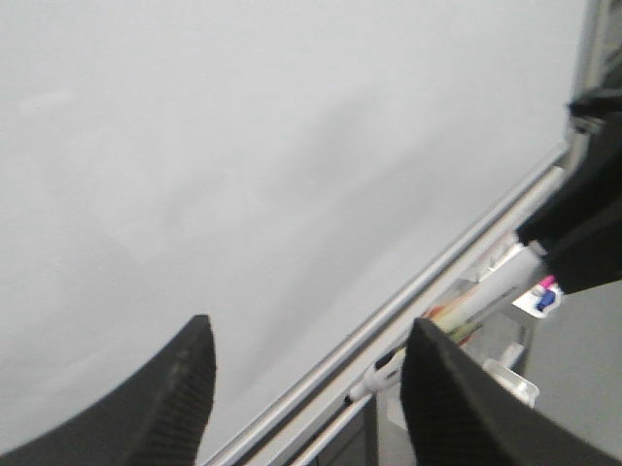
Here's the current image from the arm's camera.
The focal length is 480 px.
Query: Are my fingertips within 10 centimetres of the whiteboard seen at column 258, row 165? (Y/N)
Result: N
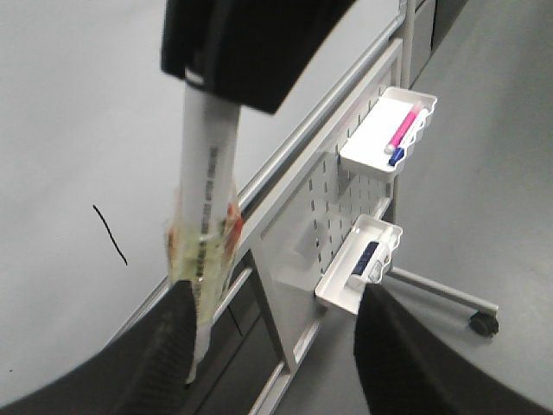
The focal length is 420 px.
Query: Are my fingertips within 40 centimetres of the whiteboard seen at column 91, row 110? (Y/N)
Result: Y
